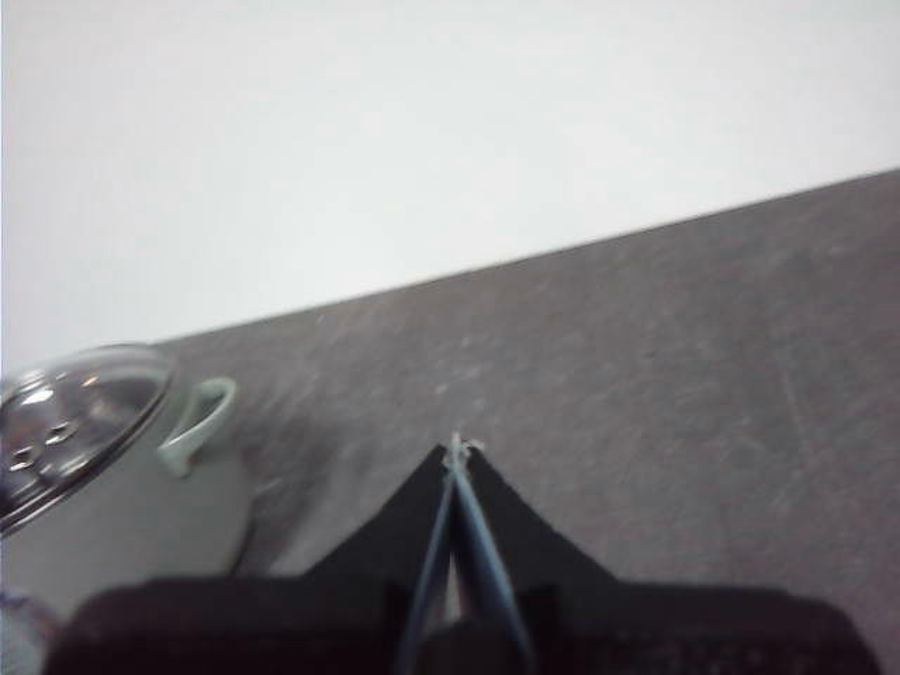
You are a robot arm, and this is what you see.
The approach-axis offset between the TCP and the pot @ (127, 522) is 0.17 m.
To grasp the pot @ (127, 522), the jaws have to slide left.
Looking through the wrist camera, the vertical separation between the gripper's forward line and the pot @ (127, 522) is 0.15 m down.
